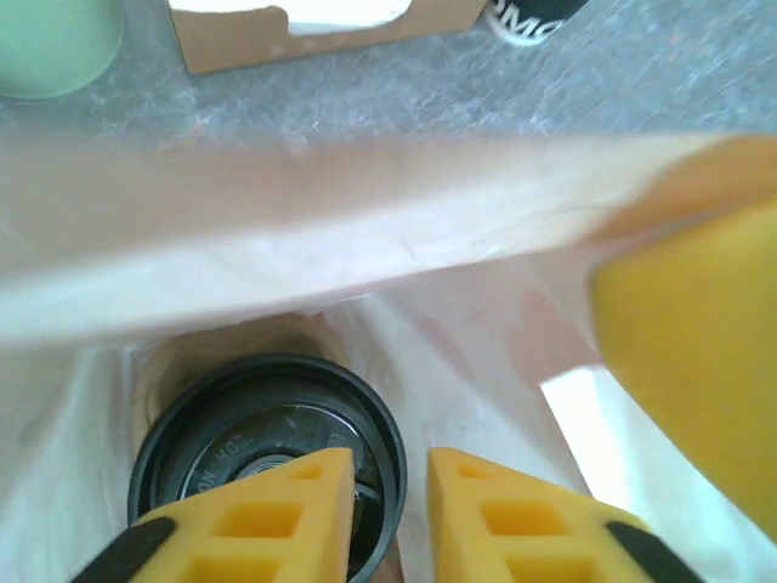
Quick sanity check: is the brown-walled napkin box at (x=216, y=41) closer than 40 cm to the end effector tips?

yes

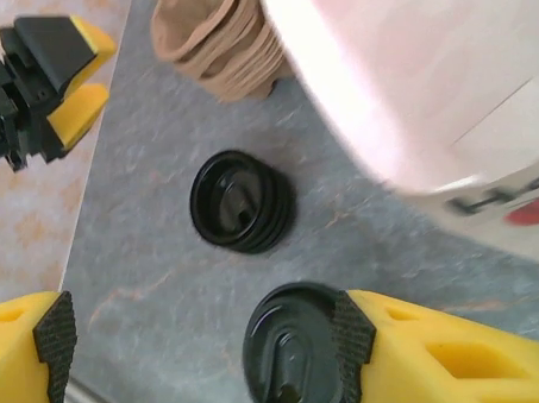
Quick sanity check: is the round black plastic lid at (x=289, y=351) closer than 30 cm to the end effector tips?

yes

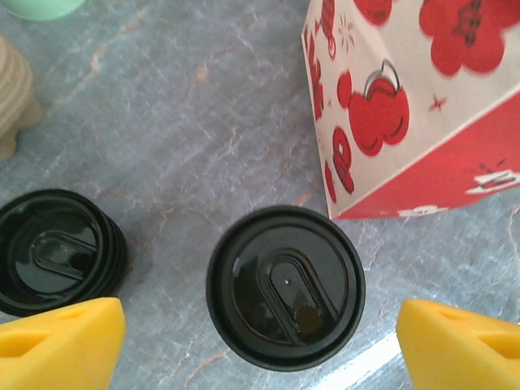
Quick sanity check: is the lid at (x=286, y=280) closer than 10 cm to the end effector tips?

yes

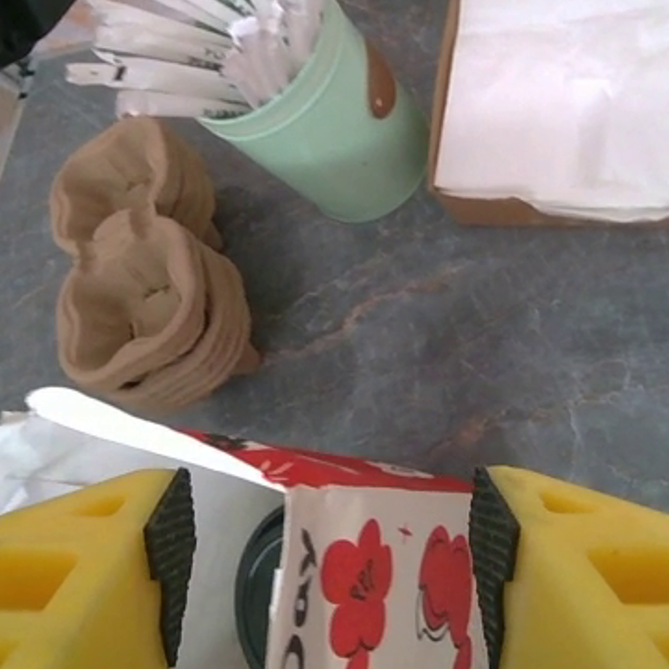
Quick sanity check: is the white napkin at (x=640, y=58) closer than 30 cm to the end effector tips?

no

